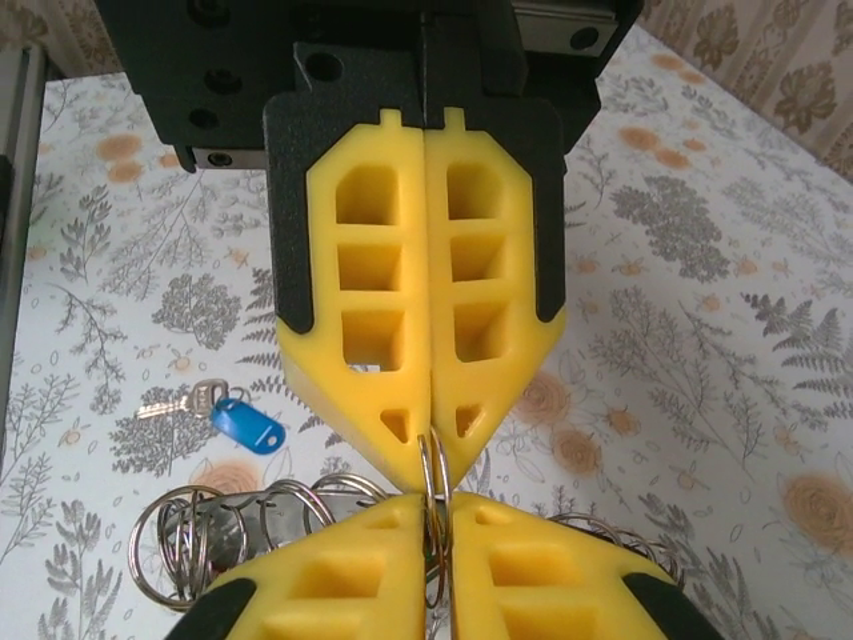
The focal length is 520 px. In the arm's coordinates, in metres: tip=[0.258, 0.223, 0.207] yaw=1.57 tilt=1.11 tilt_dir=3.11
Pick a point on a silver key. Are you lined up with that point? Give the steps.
Silver key: pixel (208, 392)
Where the gripper would land if lowered straight down: below the image
Gap right in the image: about -0.125 m
Gap up in the image: about 0.137 m
Image right, in the arm's axes = (cos(yaw), sin(yaw)) = (cos(1.57), sin(1.57)) = (0.001, 1.000)
Image up, in the arm's axes = (-sin(yaw), cos(yaw)) = (-1.000, 0.001)
Move = gap right * image right + gap up * image up = -0.125 * (0.001, 1.000) + 0.137 * (-1.000, 0.001) = (-0.137, -0.125) m
Goal = tip + move = (0.258, 0.223) + (-0.137, -0.125) = (0.121, 0.098) m
Length of the move = sqrt((-0.137)^2 + (-0.125)^2) = 0.185 m
Lined up (within 0.02 m)? 0.185 >= 0.02, so no
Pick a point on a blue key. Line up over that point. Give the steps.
Blue key: pixel (235, 419)
Where the gripper would land if lowered straight down: below the image
Gap right in the image: about -0.104 m
Gap up in the image: about 0.116 m
Image right, in the arm's axes = (cos(yaw), sin(yaw)) = (cos(1.57), sin(1.57)) = (0.001, 1.000)
Image up, in the arm's axes = (-sin(yaw), cos(yaw)) = (-1.000, 0.001)
Move = gap right * image right + gap up * image up = -0.104 * (0.001, 1.000) + 0.116 * (-1.000, 0.001) = (-0.116, -0.104) m
Goal = tip + move = (0.258, 0.223) + (-0.116, -0.104) = (0.142, 0.119) m
Length of the move = sqrt((-0.116)^2 + (-0.104)^2) = 0.156 m
Lined up already (within 0.02 m)? 0.156 >= 0.02, so no
